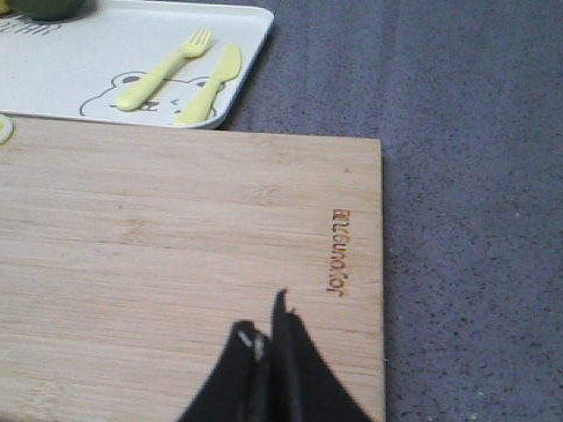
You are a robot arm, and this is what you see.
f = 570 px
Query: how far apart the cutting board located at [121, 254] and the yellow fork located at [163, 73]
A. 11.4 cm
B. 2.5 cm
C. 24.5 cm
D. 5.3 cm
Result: C
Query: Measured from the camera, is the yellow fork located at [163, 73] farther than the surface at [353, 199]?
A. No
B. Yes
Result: B
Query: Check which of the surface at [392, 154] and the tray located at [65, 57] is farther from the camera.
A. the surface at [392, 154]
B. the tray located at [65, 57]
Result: B
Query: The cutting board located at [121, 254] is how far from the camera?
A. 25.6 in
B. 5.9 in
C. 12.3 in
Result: C
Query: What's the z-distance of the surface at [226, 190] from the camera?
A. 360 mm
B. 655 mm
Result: A
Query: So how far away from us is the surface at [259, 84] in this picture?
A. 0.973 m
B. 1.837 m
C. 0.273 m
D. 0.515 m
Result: D
